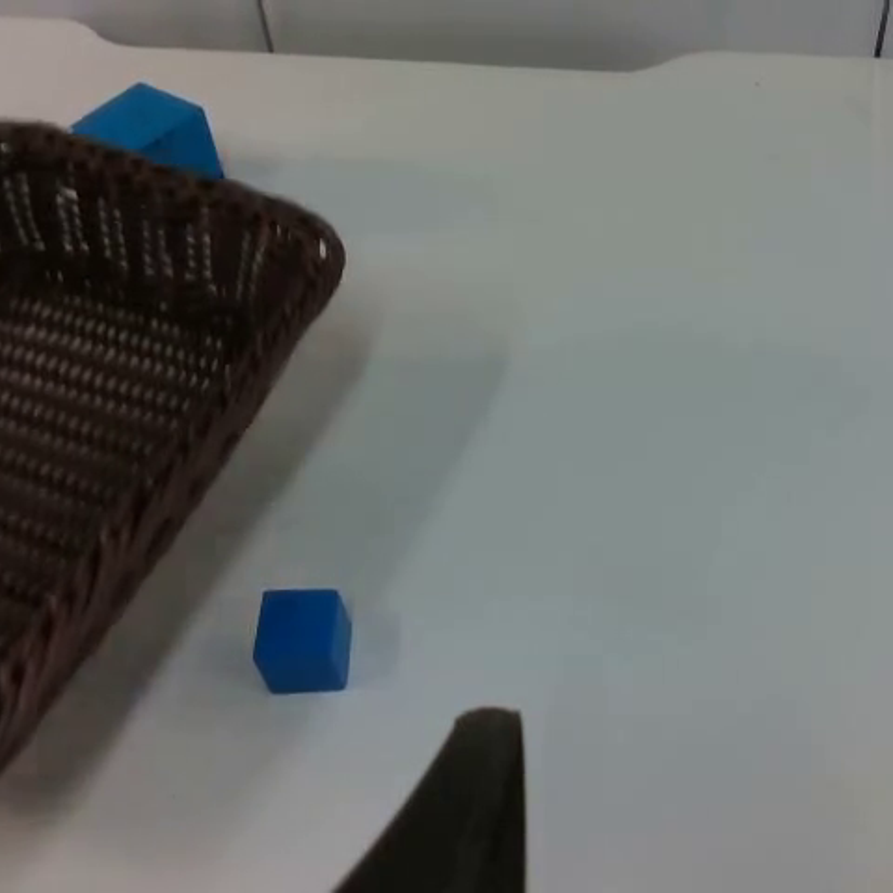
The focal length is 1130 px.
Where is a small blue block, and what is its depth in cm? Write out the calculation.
Position in the image: (302, 637)
Edges: (302, 590), (302, 691)
Span in the image = 691 - 590 = 101 px
Actual span: about 3.9 cm
Distance from the camera = focal length * actual span / span in the image = 1130 * 3.9 / 101 = 43.6 cm
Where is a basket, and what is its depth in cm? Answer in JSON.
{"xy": [149, 293], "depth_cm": 57.0}
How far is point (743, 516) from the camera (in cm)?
50.5
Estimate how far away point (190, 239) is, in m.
0.548
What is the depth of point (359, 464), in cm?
52.8
